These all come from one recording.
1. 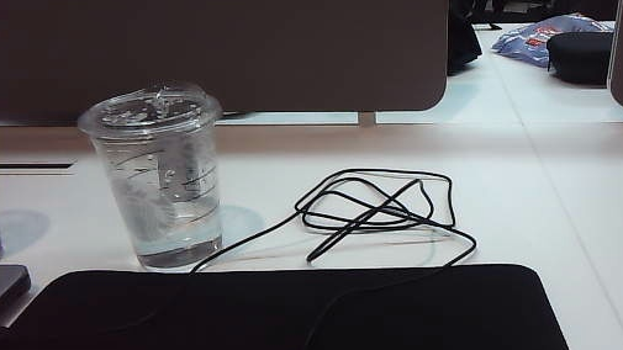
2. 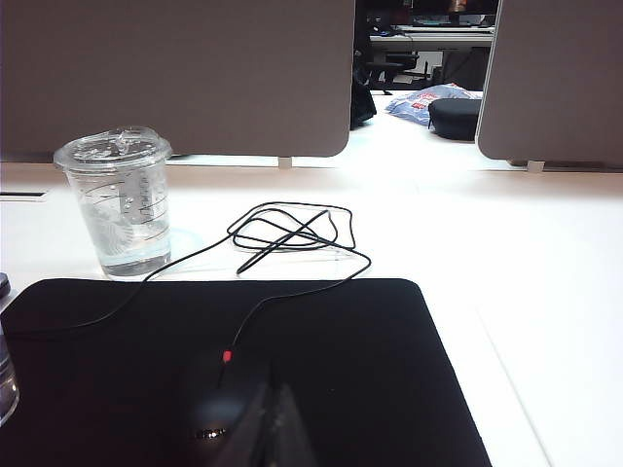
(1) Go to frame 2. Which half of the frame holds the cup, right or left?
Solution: left
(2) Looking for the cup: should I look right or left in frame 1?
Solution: left
